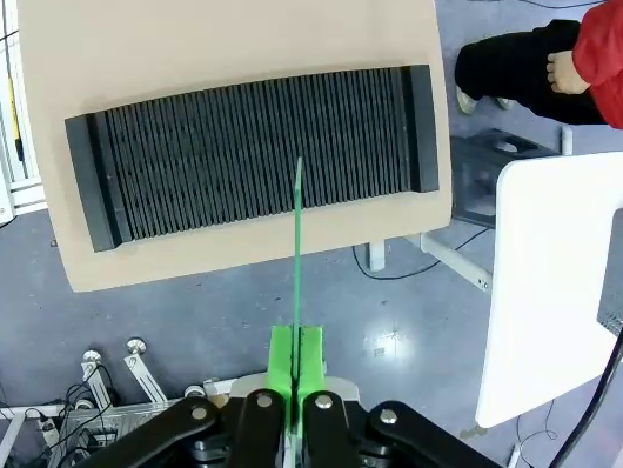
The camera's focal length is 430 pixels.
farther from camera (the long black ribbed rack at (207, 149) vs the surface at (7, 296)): surface at (7, 296)
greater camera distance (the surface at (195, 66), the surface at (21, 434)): surface at (21, 434)
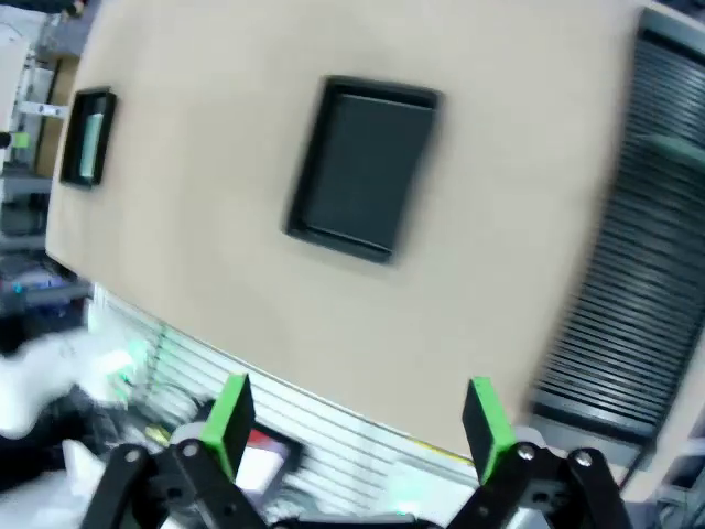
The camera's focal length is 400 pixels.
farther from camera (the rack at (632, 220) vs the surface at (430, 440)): surface at (430, 440)
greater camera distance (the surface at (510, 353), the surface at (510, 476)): surface at (510, 353)
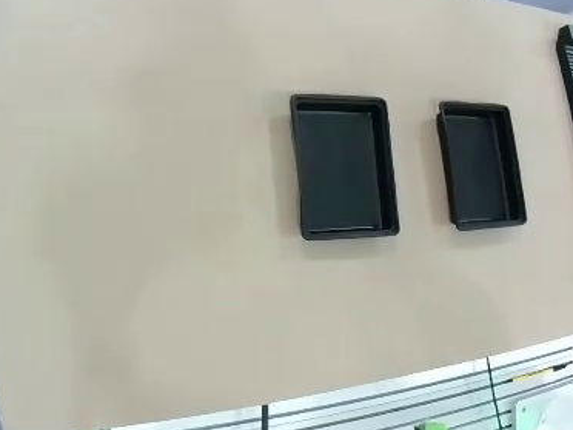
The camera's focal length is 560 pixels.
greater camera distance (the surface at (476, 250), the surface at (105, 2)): surface at (476, 250)
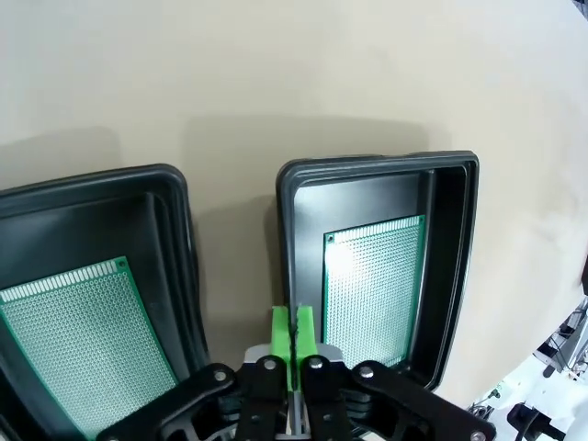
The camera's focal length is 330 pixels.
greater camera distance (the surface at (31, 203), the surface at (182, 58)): surface at (182, 58)
